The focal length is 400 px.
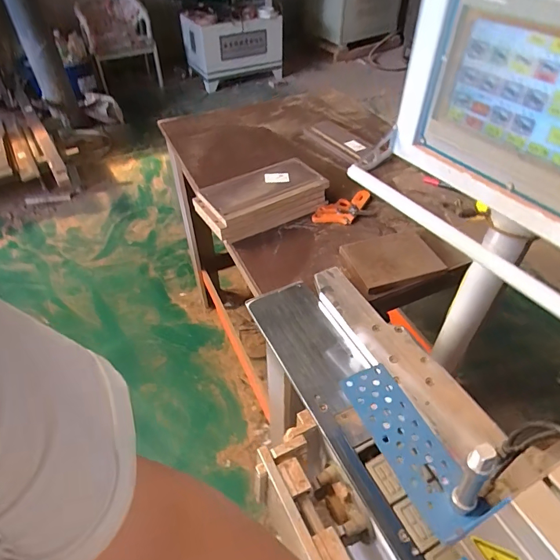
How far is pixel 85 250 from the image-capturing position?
7.341 ft

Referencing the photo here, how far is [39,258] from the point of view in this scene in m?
2.161

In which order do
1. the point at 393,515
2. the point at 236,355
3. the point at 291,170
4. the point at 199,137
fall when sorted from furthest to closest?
the point at 236,355, the point at 199,137, the point at 291,170, the point at 393,515

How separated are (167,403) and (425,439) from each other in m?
1.260

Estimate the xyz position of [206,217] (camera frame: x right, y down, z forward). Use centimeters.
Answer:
(-17.1, -14.4, 93.2)

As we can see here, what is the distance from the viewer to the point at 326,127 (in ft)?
4.669

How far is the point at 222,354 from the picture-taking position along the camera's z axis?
1717 millimetres

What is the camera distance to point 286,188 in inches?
39.11

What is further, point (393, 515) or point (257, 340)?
point (257, 340)

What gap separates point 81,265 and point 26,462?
217.1 centimetres

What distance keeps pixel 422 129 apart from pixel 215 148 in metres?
0.738

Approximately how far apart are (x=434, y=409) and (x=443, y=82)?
0.495m

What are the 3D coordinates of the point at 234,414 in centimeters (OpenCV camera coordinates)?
(-17.4, 51.6, 154.3)

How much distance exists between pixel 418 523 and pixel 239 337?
128.5 centimetres

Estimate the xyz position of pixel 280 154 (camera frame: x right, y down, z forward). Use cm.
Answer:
(0.1, -38.6, 124.1)

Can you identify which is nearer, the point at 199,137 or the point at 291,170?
the point at 291,170

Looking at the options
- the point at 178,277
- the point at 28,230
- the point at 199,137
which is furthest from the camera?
the point at 28,230

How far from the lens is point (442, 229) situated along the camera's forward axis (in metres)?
0.539

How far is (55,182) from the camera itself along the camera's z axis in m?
2.368

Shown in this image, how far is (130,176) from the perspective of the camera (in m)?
2.612

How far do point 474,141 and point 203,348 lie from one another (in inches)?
54.99

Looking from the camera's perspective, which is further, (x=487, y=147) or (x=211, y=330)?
(x=211, y=330)

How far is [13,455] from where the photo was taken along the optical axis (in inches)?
8.60
